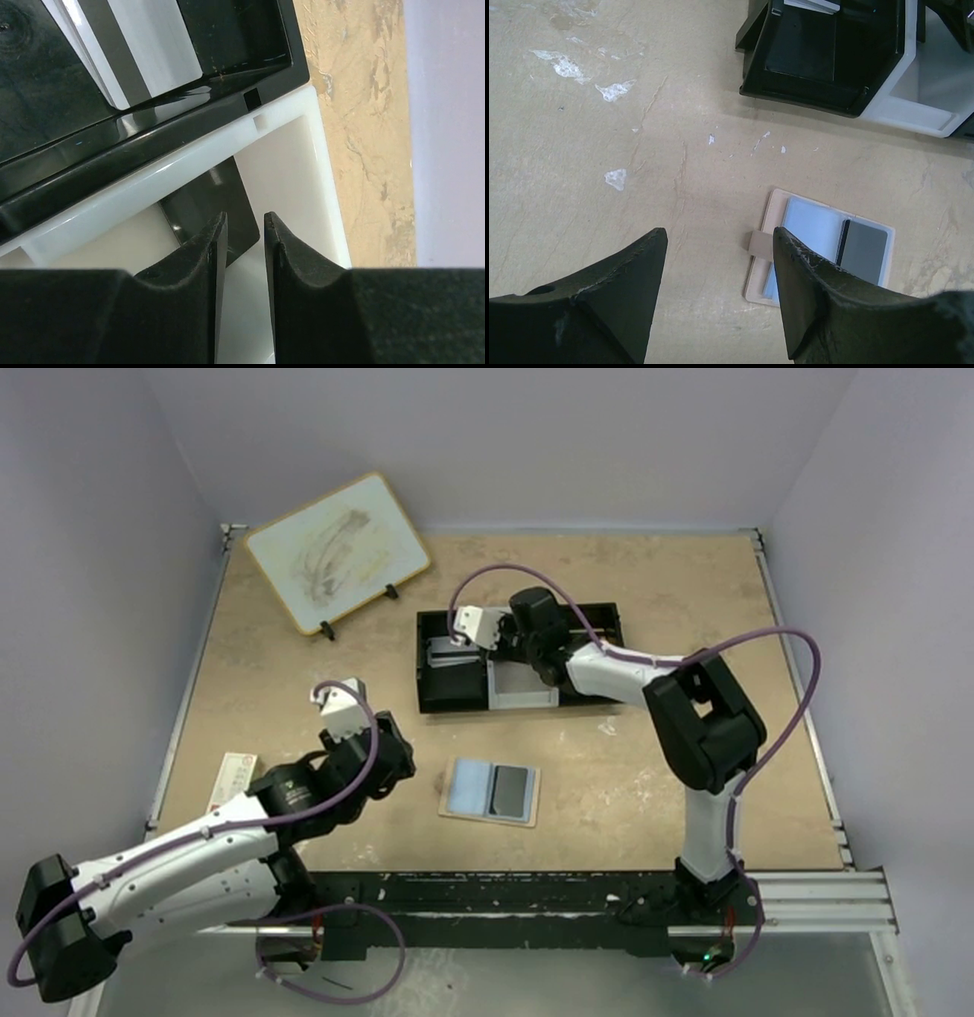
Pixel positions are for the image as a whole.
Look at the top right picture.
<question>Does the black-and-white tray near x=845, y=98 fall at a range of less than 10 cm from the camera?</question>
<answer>nope</answer>
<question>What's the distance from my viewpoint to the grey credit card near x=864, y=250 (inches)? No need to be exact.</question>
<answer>approximately 12 in</answer>
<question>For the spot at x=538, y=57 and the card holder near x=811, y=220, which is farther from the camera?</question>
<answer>the card holder near x=811, y=220</answer>
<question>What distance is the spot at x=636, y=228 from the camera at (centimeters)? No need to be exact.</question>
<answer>approximately 24 cm</answer>
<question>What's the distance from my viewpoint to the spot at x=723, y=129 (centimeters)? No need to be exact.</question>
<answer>approximately 26 cm</answer>
